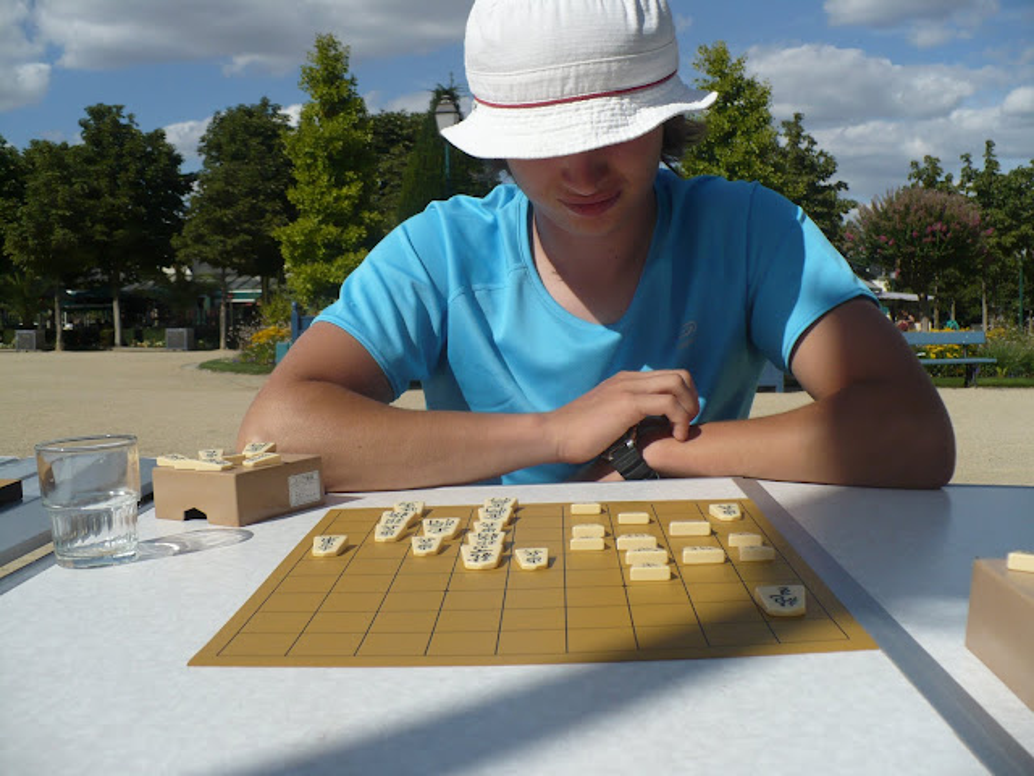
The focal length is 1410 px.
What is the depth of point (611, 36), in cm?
108.6
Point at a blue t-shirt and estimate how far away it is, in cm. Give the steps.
Location: (554, 356)
Edges: (317, 317), (860, 283)
Apparent span = √((860 − 317)² + (317 − 283)²) = 544 px
Physical span ≈ 50.2 cm
Distance from the camera = focal length × physical span / apparent span = 1410 × 50.2 / 544 = 130.1 cm
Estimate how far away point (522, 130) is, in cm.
109.3
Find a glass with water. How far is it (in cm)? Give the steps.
Location: (91, 498)
Edges: (84, 437), (97, 565)
Apparent span = √((97 − 84)² + (565 − 437)²) = 129 px
Physical span ≈ 8.5 cm
Distance from the camera = focal length × physical span / apparent span = 1410 × 8.5 / 129 = 92.9 cm
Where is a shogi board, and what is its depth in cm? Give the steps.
Location: (525, 602)
Edges: (191, 660), (831, 592)
Apparent span = √((831 − 191)² + (660 − 592)²) = 644 px
Physical span ≈ 37.4 cm
Distance from the camera = focal length × physical span / apparent span = 1410 × 37.4 / 644 = 81.9 cm
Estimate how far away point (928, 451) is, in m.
1.08
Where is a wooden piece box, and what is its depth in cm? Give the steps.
Location: (239, 492)
Edges: (155, 500), (322, 484)
Apparent span = √((322 − 155)² + (500 − 484)²) = 168 px
Physical span ≈ 12.2 cm
Distance from the camera = focal length × physical span / apparent span = 1410 × 12.2 / 168 = 102.4 cm
